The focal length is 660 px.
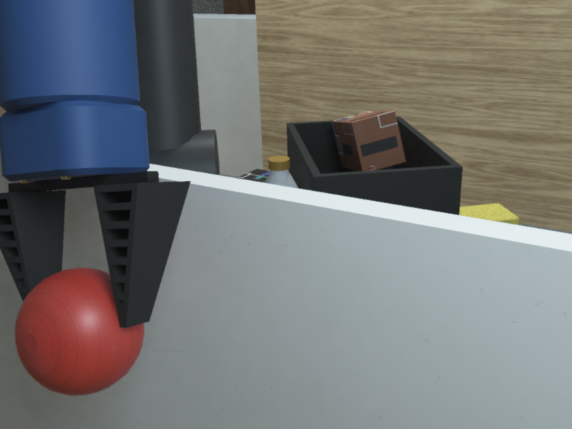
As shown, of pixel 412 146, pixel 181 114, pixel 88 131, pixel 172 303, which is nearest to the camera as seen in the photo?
pixel 88 131

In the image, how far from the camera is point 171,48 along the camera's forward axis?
732 millimetres

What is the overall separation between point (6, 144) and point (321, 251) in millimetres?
180

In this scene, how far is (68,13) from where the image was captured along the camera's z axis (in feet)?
1.081

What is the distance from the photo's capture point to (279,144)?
1.617m

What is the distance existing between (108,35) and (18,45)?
45 mm

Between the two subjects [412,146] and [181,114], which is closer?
[181,114]

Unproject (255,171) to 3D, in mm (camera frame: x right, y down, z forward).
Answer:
(-54, -76, 1173)

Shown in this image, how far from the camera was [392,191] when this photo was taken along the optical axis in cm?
87.1

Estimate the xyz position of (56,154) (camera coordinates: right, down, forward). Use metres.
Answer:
(-0.116, -0.031, 0.332)

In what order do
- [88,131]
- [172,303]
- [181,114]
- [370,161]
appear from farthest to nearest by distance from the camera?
1. [370,161]
2. [181,114]
3. [172,303]
4. [88,131]

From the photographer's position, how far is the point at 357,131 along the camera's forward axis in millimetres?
966

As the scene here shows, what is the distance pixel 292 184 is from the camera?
914 mm

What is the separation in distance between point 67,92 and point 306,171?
0.603 meters

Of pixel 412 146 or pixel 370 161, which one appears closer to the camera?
pixel 370 161

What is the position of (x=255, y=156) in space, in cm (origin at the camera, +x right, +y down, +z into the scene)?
(-11.6, -22.3, 250.6)

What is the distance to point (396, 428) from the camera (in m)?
0.375

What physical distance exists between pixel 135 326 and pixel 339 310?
0.113m

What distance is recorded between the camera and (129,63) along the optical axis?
0.355m

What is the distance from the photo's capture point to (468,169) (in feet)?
4.553

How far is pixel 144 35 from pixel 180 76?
5.9cm

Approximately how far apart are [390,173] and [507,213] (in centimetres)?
29.7

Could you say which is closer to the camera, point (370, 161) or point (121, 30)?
point (121, 30)
